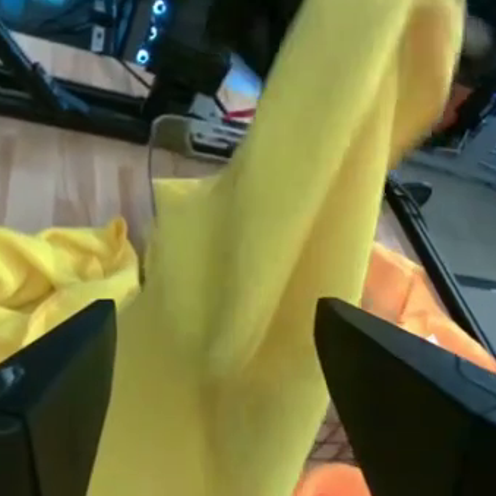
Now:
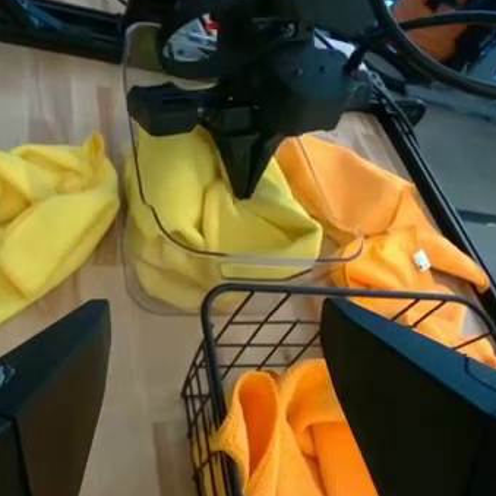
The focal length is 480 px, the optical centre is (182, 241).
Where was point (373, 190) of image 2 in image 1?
[386, 277]
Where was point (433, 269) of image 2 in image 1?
hidden
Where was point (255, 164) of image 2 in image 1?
hidden
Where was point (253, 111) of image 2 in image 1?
hidden
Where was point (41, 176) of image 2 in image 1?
[66, 260]
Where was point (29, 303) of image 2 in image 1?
hidden
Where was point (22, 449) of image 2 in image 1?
on the gripper
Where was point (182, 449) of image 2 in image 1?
out of view
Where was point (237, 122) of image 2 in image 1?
hidden
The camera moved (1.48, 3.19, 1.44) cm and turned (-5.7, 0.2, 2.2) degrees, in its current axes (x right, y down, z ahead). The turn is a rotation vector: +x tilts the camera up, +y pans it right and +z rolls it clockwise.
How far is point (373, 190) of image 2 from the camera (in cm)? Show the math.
Match in image 1: (386, 277)
Lens distortion: small
Corrected for the turn = (386, 277) rotated by (5.7, -0.2, -2.2) degrees = (384, 221)
Disparity in y = 221 - 190 = 31 px
Pixels from centre = 221 - 241 = -20 px
Depth = (focal length * move down - pixels from centre * move ahead) / disparity = (480 * 3.19 - (-20) * 1.44) / 31 = (1531.2 - (-28.8)) / 31 = 1560 / 31 = 50.3 cm
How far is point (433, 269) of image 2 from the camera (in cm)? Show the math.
Match in image 1: hidden, so can't triangulate
Depth by eye ~ 53.4 cm
